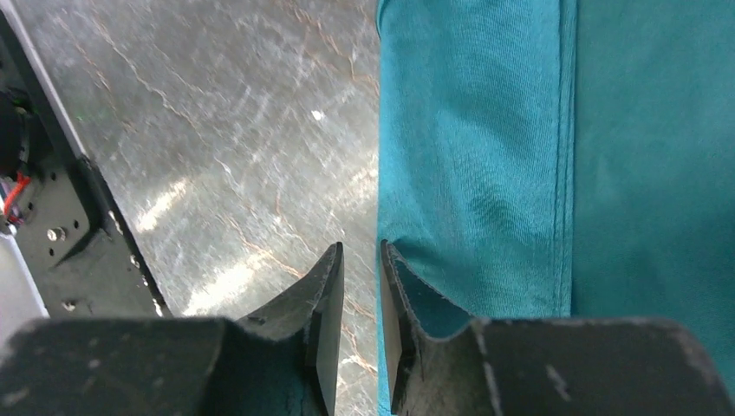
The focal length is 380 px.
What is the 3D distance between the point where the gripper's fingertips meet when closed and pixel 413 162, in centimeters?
4.5

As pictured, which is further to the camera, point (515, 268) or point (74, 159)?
point (74, 159)

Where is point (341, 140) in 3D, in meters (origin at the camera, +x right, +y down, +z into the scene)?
(-0.011, -0.033, 0.180)

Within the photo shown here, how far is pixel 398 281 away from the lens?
0.335ft

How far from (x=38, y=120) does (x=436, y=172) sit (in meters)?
0.289

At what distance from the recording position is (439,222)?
0.523 feet

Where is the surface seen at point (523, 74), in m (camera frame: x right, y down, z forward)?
(0.060, -0.051, 0.141)

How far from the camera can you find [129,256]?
25.2 cm

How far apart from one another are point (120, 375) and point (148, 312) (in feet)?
0.842

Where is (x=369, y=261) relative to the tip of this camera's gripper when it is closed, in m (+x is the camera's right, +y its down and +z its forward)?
(0.004, 0.008, 0.030)

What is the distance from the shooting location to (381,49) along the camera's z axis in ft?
0.540

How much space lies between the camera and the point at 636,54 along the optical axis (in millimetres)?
128

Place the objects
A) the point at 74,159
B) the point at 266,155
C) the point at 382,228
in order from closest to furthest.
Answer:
the point at 382,228 → the point at 266,155 → the point at 74,159

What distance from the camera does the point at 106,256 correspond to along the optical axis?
262mm

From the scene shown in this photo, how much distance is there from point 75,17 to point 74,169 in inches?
4.08

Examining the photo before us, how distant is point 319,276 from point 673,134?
12.8 centimetres

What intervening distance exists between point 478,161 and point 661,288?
0.257ft

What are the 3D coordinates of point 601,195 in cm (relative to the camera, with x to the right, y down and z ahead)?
(8.7, -0.5, 13.7)

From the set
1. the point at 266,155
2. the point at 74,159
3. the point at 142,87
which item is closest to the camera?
the point at 266,155

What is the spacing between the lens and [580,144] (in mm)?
138

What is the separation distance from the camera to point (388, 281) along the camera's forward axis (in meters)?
0.106

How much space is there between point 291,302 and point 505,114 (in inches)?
4.30

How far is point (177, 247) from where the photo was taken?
233 mm

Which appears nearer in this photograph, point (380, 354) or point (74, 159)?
point (380, 354)

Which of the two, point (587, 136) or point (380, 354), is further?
point (380, 354)

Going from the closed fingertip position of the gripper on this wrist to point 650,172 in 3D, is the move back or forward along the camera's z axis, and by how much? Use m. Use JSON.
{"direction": "back", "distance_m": 0.019}

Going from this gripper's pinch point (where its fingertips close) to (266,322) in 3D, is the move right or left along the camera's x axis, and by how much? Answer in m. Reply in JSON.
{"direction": "left", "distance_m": 0.018}
